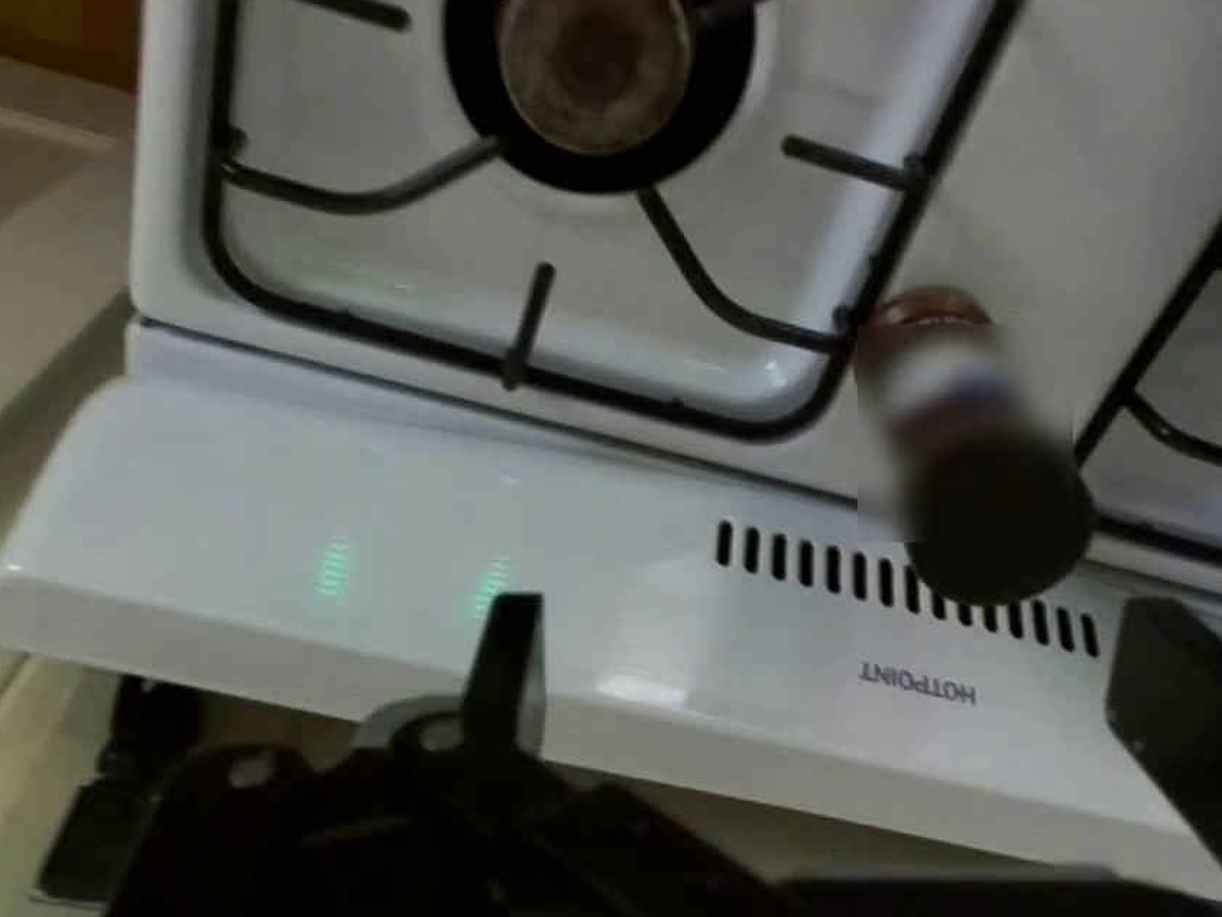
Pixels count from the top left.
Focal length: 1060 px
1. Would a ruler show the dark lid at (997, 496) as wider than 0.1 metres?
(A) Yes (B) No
B
